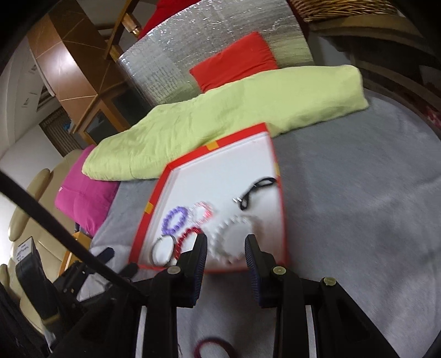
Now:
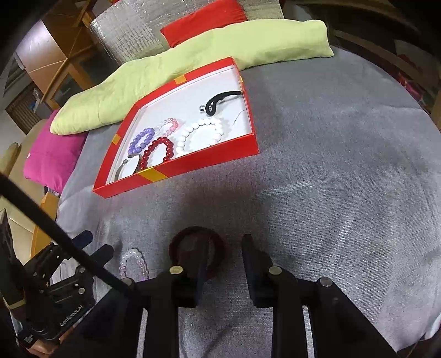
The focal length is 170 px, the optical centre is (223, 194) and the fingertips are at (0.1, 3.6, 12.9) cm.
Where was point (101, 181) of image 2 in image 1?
[135, 253]
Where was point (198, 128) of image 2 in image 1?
[232, 225]
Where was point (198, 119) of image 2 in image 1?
[232, 215]
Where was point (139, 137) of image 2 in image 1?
[172, 213]
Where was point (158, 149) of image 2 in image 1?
[192, 238]
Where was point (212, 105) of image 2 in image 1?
[246, 199]
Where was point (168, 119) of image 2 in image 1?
[201, 202]
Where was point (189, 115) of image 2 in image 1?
[222, 200]
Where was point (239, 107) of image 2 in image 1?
[273, 204]
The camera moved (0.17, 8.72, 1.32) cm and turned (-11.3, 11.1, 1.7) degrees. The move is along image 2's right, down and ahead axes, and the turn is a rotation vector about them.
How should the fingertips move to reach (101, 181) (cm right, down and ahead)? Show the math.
Same point in image 1: (135, 253)
Lens distortion: too large to triangulate
Depth by eye ~ 24.3 cm
Right of the camera ~ -21.8 cm
Down from the camera ~ -2.2 cm
Offset = (right, down, depth) - fingertips = (-21.8, -2.2, 24.3) - (0.1, 3.6, 12.9) = (-21.9, -5.8, 11.4) cm
Would the fingertips close on that exact spot? no
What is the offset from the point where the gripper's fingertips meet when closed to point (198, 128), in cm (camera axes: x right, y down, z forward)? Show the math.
Same point in image 1: (232, 225)
Lens distortion: too large to triangulate
Depth by eye ~ 22.1 cm
Right of the camera ~ -3.5 cm
Down from the camera ~ -9.1 cm
Offset = (right, down, depth) - fingertips = (-3.5, -9.1, 22.1) - (0.1, 3.6, 12.9) = (-3.6, -12.7, 9.2) cm
Would the fingertips close on that exact spot? no
